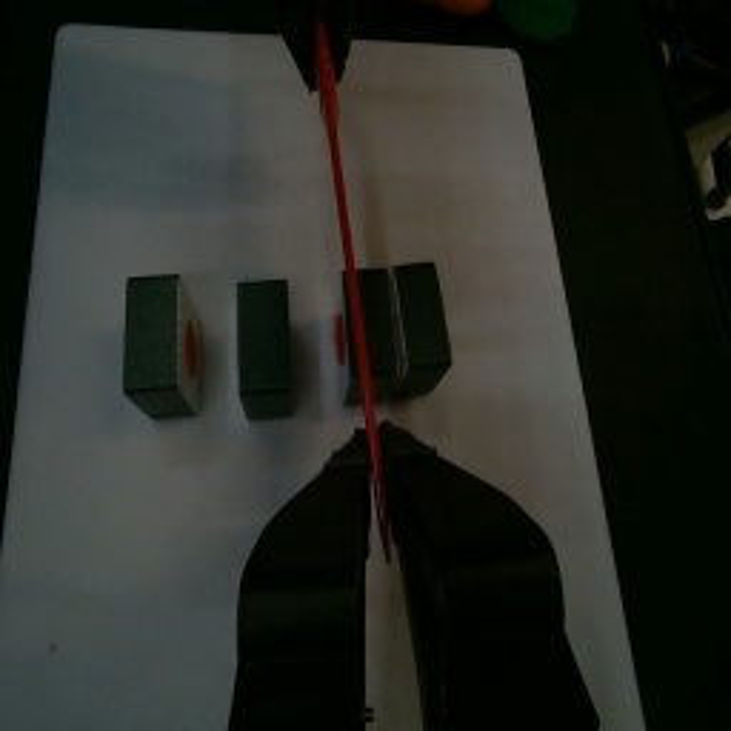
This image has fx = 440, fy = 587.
From where the picture was taken, the white cutting board at (144, 172) is about 20 cm away.
The spot at pixel (661, 55) lies at roughly 26 cm from the camera.
Of the spot at pixel (101, 638) and the spot at pixel (389, 169), the one nearer the lens is the spot at pixel (101, 638).
The white cutting board at (144, 172) and the spot at pixel (69, 398) sit about 8 cm from each other.
